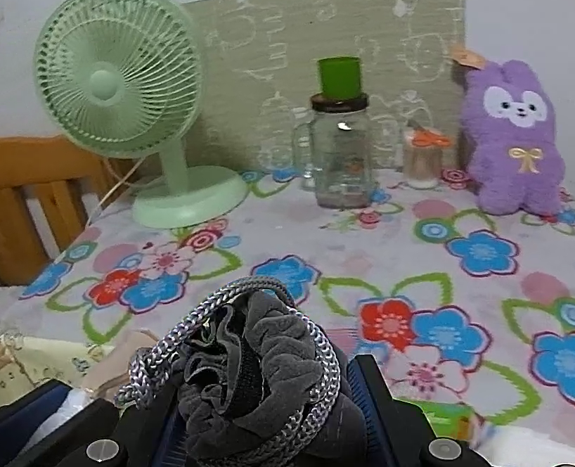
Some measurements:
Q: Tell me if the spot at (x=48, y=65) is nearer to the camera than 240 mm. True or false?
A: false
Q: Tell me if the green cap near (x=340, y=79) is nearer to the camera than 620 mm. True or false?
A: true
Q: Tell me if the green desk fan near (x=128, y=107) is nearer to the camera than 200 mm. True or false?
A: false
Q: Tell me if the tabletop near (x=522, y=269) is nearer to the camera than 200 mm. True or false?
A: false
Q: Tell me if the spot at (x=398, y=223) is nearer to the camera than 200 mm. True or false?
A: false
Q: Tell me if the purple plush rabbit near (x=519, y=142) is nearer to the camera than 900 mm. True or false?
A: true
Q: Would you say the spot at (x=414, y=371) lies more than 700 mm from where the camera is? True or false?
A: false
Q: Tell me the distance between the camera and the spot at (x=505, y=107). In millimeters, please. Reply in plain English.
A: The spot at (x=505, y=107) has a depth from the camera of 492 mm.
